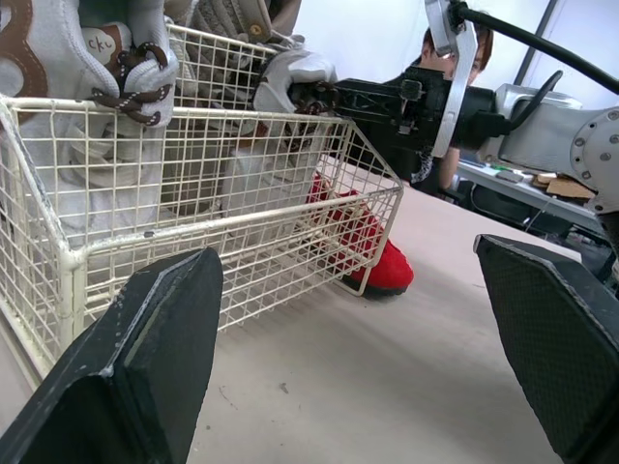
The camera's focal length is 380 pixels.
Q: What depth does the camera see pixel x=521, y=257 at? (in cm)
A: 8.0 cm, roughly.
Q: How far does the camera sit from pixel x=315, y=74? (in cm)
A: Pixel x=315, y=74 sits about 28.0 cm away.
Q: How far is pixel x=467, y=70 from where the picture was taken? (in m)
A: Pixel x=467, y=70 sits about 0.247 m away.
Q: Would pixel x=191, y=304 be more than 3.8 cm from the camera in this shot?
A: yes
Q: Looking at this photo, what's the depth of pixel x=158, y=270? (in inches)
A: Maybe 3.0 in.
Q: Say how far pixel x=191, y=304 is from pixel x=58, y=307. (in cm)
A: Straight line: 10.8 cm.
